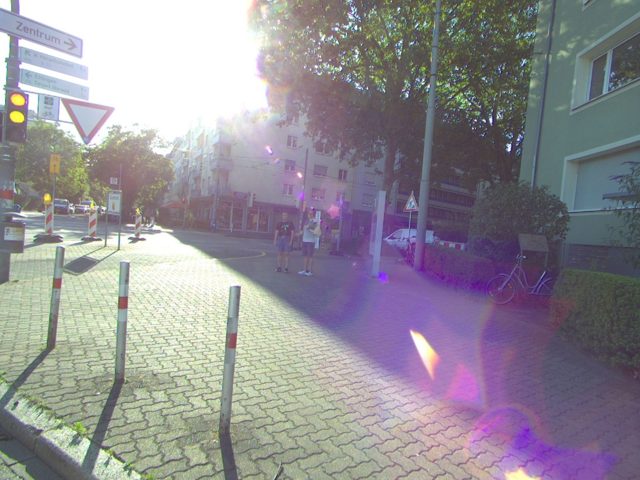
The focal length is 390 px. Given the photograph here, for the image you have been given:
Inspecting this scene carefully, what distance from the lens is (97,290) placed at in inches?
273

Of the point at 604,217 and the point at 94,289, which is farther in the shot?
the point at 604,217

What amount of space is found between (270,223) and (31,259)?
120ft

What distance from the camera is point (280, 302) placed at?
6.96 meters

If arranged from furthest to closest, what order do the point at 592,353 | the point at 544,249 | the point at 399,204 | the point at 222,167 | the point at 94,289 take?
the point at 399,204 → the point at 222,167 → the point at 544,249 → the point at 94,289 → the point at 592,353

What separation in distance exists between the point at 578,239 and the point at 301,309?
27.7 ft

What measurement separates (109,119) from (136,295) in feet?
10.5

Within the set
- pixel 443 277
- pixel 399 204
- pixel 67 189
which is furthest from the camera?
pixel 67 189

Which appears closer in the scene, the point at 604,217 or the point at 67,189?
the point at 604,217

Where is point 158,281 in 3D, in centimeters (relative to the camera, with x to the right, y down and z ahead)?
(-321, 81, 804)

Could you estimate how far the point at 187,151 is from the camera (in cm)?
6795

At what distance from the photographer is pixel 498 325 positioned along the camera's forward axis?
6.49 meters

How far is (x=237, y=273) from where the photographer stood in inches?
395

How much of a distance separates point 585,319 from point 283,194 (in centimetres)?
4305

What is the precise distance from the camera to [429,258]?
42.4 ft

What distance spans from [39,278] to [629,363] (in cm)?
930

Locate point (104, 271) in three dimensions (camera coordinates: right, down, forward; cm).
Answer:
(-470, 66, 888)

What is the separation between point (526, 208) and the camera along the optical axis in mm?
9231

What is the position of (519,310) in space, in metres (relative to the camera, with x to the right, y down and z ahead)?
(4.18, 1.41, 7.99)

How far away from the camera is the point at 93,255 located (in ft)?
36.6

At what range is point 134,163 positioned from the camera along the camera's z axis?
167 feet

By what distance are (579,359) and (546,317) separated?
2.79 m

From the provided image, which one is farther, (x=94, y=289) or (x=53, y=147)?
(x=53, y=147)
